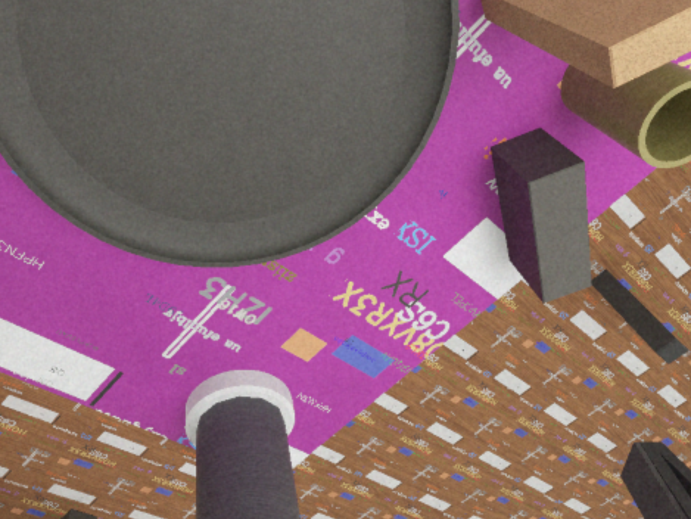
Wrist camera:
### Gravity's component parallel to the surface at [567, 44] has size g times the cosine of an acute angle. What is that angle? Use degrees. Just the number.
0

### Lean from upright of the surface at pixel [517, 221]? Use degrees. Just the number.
0

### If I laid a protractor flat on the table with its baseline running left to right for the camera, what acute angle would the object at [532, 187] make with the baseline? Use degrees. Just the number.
73

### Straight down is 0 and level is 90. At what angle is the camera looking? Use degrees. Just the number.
38

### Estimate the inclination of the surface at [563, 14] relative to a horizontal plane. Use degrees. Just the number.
90

